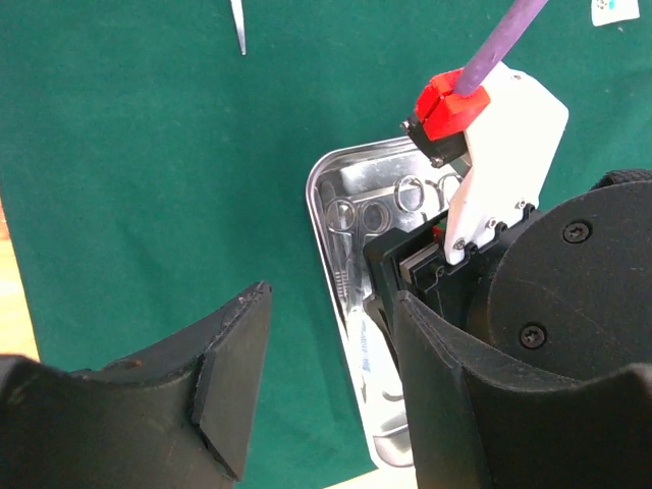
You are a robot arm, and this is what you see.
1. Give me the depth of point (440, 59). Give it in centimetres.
33.4 centimetres
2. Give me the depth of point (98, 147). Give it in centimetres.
26.0 centimetres
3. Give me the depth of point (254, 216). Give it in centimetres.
29.2 centimetres
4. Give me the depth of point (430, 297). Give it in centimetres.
17.7 centimetres
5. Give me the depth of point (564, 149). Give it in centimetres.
37.6 centimetres
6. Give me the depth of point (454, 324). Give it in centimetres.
18.4 centimetres
